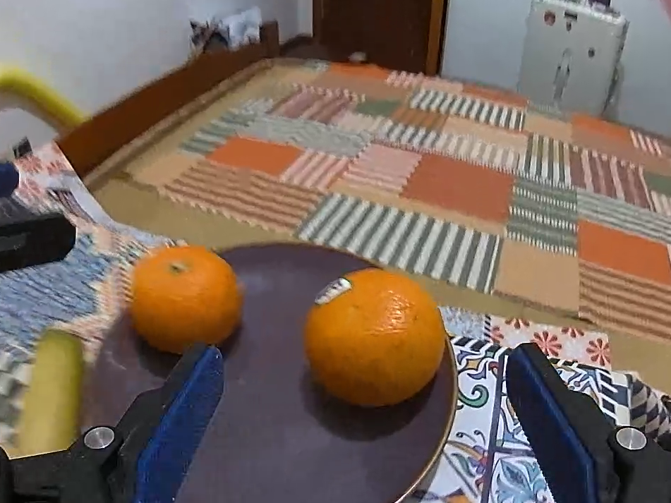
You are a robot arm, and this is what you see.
Would a ruler show the small orange fruit at [376, 343] as wider than 1 inch? Return a boolean. True
how far apart the sticker at [341, 285] and the dark round plate at [290, 470]
Report lengths in inches. Roughly is fine. 4 inches.
For this image, determine the depth of the sticker at [341, 285]. Report lengths in inches. Roughly is fine. 8 inches.
